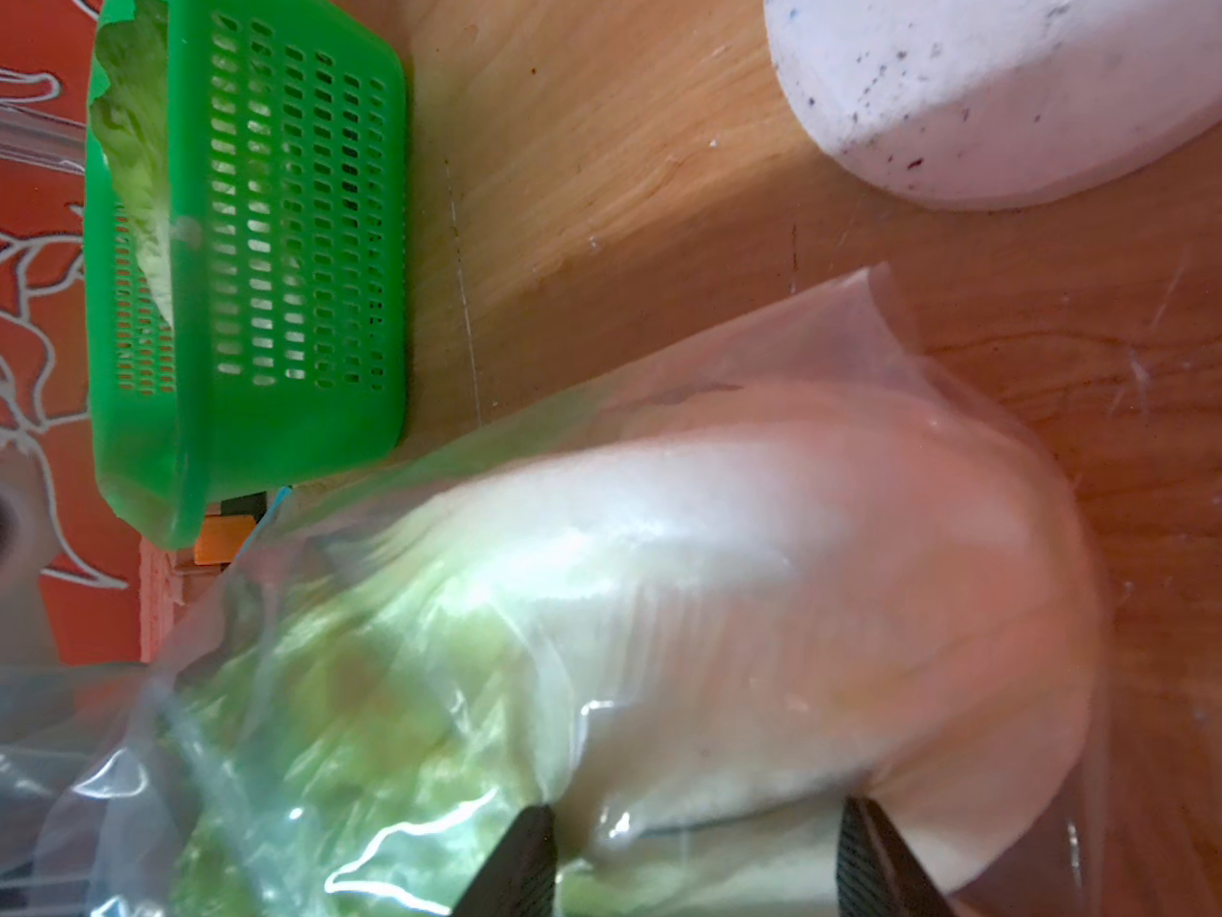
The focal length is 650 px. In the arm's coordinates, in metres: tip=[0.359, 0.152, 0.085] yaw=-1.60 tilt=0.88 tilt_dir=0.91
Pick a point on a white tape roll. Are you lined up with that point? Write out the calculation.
White tape roll: at (981, 80)
Spot straight below the gripper: (705, 839)
Offset right in the picture ≈ 0.016 m
Offset up in the picture ≈ 0.124 m
Picture right, in the arm's axes = (cos(yaw), sin(yaw)) = (cos(-1.60), sin(-1.60)) = (-0.029, -1.000)
Picture up, in the arm's axes = (-sin(yaw), cos(yaw)) = (1.000, -0.029)
Move = offset right × picture right + offset up × picture up = 0.016 × (-0.029, -1.000) + 0.124 × (1.000, -0.029) = (0.124, -0.020) m
Target = tip + move = (0.359, 0.152) + (0.124, -0.020) = (0.483, 0.132) m
Length of the move = √(0.124² + (-0.020)²) = 0.126 m
Lined up (within 0.02 m)? 0.126 ≥ 0.02, so no
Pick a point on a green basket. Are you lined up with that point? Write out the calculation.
Green basket: at (254, 397)
Spot straight below the gripper: (705, 839)
Offset right in the picture ≈ -0.248 m
Offset up in the picture ≈ 0.078 m
Picture right, in the arm's axes = (cos(yaw), sin(yaw)) = (cos(-1.60), sin(-1.60)) = (-0.029, -1.000)
Picture up, in the arm's axes = (-sin(yaw), cos(yaw)) = (1.000, -0.029)
Move = offset right × picture right + offset up × picture up = -0.248 × (-0.029, -1.000) + 0.078 × (1.000, -0.029) = (0.085, 0.246) m
Target = tip + move = (0.359, 0.152) + (0.085, 0.246) = (0.444, 0.398) m
Length of the move = √(0.085² + 0.246²) = 0.260 m
Lined up (within 0.02 m)? 0.260 ≥ 0.02, so no
